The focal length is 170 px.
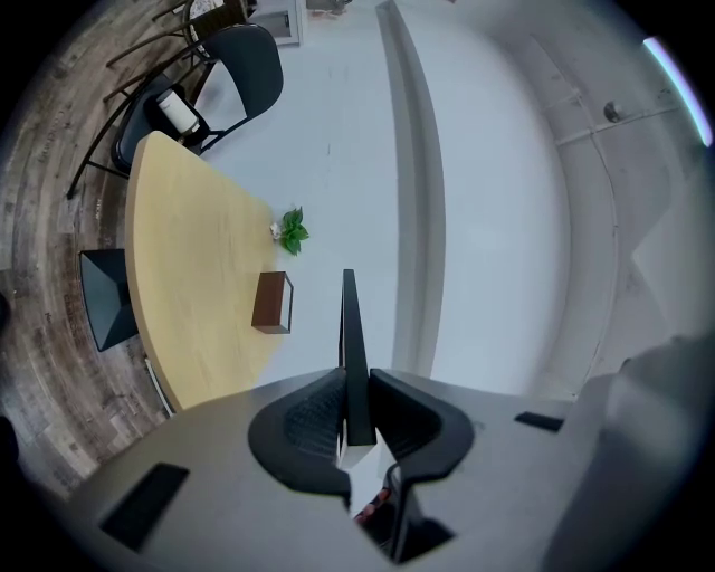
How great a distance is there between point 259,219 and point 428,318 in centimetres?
90.9

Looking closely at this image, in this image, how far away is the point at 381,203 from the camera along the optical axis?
81.3 centimetres

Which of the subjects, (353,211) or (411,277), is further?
(411,277)

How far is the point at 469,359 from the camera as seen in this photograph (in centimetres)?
87.7

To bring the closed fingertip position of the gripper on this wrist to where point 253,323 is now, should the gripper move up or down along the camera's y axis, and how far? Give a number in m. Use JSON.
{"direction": "down", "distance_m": 0.072}

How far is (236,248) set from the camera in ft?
1.395

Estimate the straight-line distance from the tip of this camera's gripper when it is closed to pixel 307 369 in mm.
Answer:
924

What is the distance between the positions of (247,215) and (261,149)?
520mm

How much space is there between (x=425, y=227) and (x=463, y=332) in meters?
0.613

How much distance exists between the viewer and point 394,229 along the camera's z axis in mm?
846

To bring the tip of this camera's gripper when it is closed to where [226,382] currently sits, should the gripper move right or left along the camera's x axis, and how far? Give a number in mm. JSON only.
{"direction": "left", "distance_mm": 330}

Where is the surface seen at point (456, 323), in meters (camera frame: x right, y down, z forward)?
(0.527, 0.198, 0.810)

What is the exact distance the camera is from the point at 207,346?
0.278 meters

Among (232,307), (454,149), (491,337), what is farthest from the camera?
(491,337)

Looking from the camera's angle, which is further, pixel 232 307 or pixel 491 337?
pixel 491 337

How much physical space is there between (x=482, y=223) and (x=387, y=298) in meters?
0.661

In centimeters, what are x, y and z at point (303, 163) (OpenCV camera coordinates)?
(-26.8, -61.4, 71.5)

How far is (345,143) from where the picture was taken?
0.730 m

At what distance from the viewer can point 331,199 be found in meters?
0.768

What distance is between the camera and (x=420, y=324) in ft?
3.005

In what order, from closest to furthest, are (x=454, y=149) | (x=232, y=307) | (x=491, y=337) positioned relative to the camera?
1. (x=232, y=307)
2. (x=454, y=149)
3. (x=491, y=337)

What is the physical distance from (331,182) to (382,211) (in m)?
0.297

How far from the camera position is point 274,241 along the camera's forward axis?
75.1 centimetres

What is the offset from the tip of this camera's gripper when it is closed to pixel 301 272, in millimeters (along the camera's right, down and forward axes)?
(-281, -123, 688)

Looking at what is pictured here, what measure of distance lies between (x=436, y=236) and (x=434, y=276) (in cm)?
19.5

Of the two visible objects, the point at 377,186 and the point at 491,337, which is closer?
the point at 377,186

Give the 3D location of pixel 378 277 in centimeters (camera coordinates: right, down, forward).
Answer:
(11.0, -4.5, 86.9)
